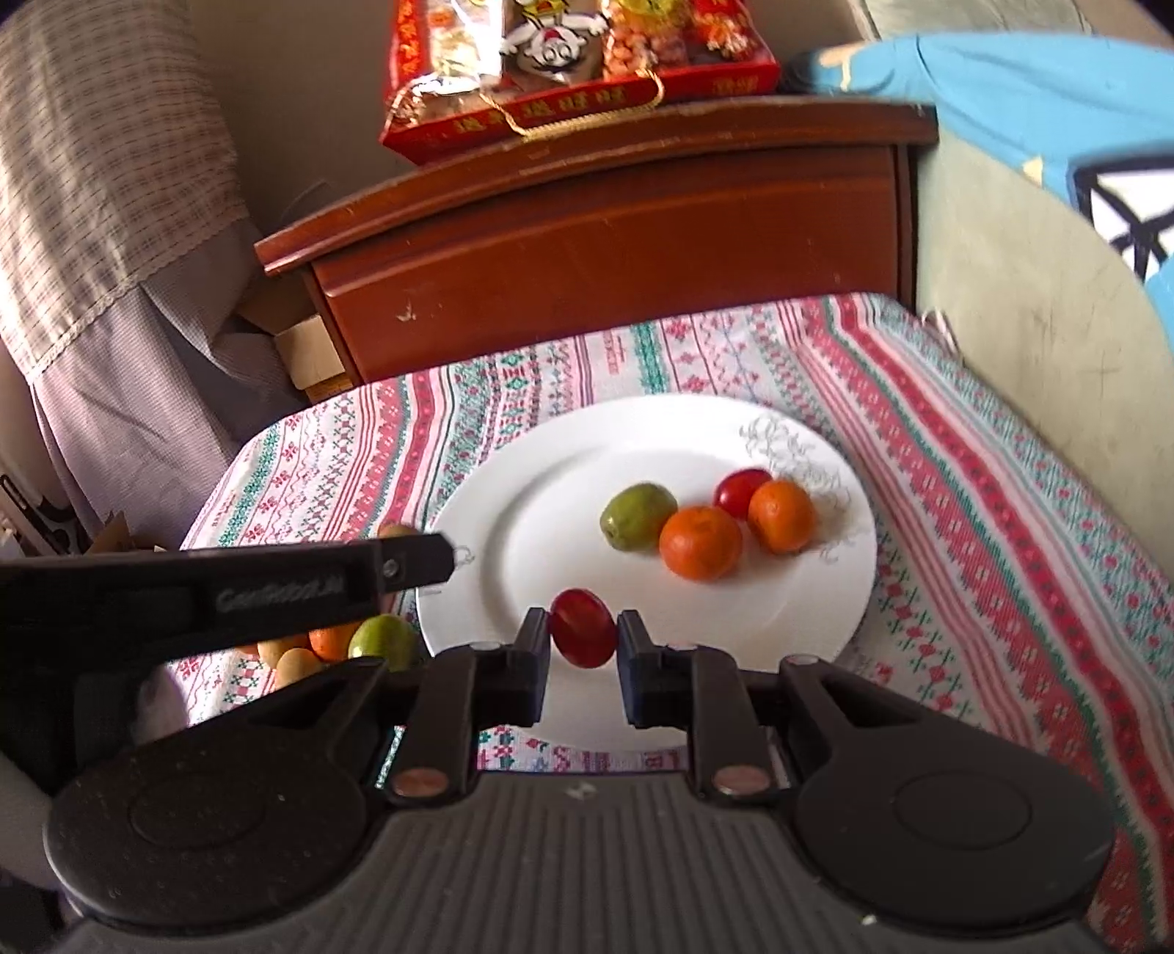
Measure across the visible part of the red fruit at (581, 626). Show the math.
Real size ≈ 2.2 cm
Opposite edges: (569, 589), (596, 667)
Size in pixels = √((596 - 569)² + (667 - 589)²) = 83 px
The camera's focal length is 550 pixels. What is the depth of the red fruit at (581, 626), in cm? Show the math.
Distance from the camera = focal length · real size / size in pixels = 550 · 2.2 / 83 = 14.6 cm
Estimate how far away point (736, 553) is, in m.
0.208
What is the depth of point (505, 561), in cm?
25.6
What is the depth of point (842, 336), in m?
0.341
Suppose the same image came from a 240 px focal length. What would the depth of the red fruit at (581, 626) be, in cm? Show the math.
Distance from the camera = focal length · real size / size in pixels = 240 · 2.2 / 83 = 6.4 cm
